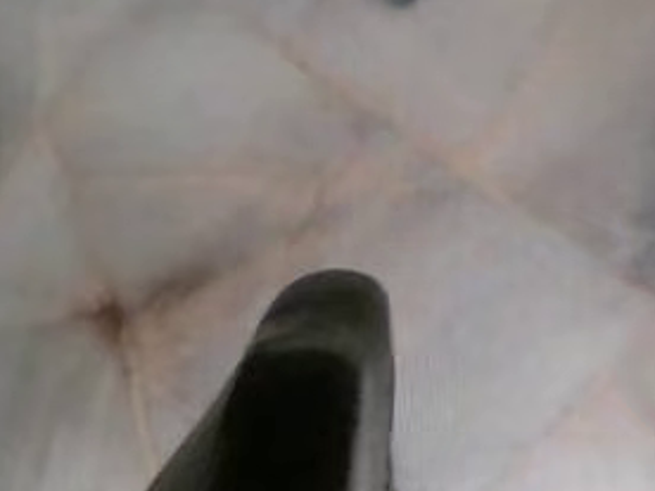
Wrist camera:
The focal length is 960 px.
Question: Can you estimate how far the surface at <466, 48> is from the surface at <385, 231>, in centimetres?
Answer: 14.0

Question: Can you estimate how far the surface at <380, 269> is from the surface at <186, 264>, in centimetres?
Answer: 13.2

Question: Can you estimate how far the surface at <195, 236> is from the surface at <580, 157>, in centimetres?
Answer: 26.7

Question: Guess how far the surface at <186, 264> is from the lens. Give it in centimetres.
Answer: 65.2

